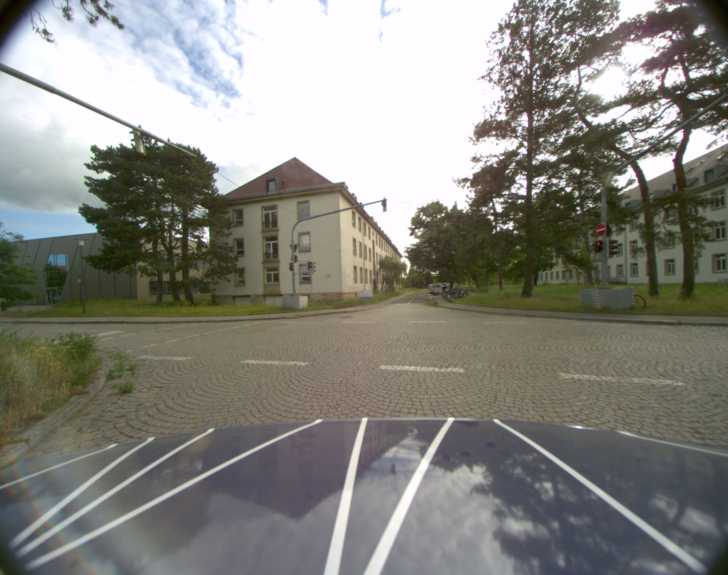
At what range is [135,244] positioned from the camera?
82.6 feet

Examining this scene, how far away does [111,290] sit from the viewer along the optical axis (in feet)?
115

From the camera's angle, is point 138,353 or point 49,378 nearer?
point 49,378

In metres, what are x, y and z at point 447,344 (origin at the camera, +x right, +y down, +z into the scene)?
(2.32, 1.51, 7.21)

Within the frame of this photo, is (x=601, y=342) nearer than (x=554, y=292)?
Yes

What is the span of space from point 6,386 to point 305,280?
977 inches

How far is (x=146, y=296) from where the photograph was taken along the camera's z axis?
114ft

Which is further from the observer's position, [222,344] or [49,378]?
[222,344]

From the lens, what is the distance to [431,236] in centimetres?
3130

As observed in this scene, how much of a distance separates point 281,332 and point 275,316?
21.5 feet

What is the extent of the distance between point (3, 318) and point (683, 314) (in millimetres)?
41926

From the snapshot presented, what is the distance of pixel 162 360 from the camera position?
20.9 feet

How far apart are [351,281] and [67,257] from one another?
4193cm

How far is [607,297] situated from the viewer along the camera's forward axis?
38.7 feet

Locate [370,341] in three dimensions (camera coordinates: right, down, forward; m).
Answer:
(0.15, 1.57, 7.81)

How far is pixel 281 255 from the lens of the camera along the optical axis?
2860 centimetres

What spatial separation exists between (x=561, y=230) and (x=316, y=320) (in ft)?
55.0

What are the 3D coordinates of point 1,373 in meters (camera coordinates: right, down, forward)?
(-5.75, 1.31, 4.04)

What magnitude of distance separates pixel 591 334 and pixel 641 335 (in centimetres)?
147

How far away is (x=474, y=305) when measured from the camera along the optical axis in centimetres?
1791

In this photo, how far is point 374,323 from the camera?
11.5 meters

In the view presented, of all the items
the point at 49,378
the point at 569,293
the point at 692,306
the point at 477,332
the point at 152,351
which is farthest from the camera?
the point at 569,293

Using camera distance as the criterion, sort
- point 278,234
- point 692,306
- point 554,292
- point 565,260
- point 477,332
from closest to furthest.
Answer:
1. point 477,332
2. point 692,306
3. point 565,260
4. point 554,292
5. point 278,234
